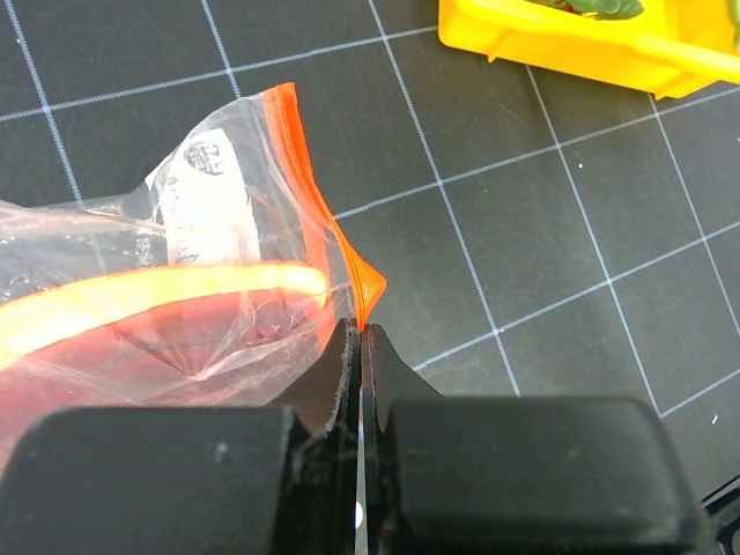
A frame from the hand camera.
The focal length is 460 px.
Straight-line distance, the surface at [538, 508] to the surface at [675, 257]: 40 cm.
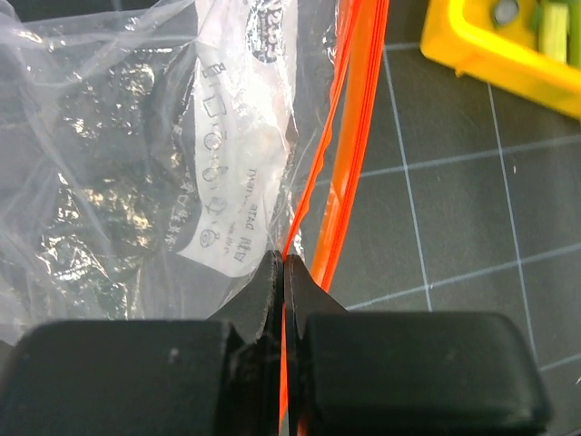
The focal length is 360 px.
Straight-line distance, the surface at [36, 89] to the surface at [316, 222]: 23 cm.
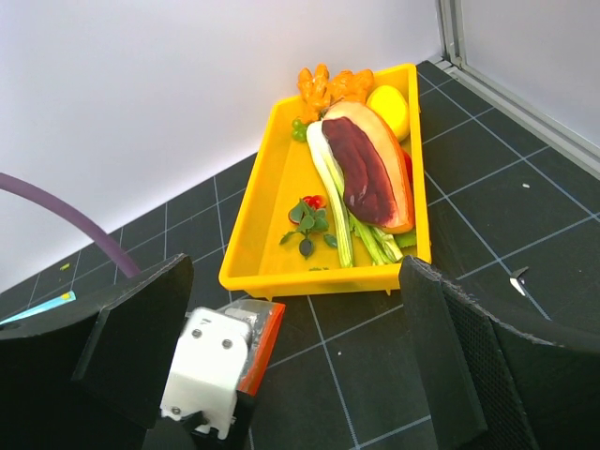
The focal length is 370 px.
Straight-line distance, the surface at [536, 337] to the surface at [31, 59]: 68 cm.
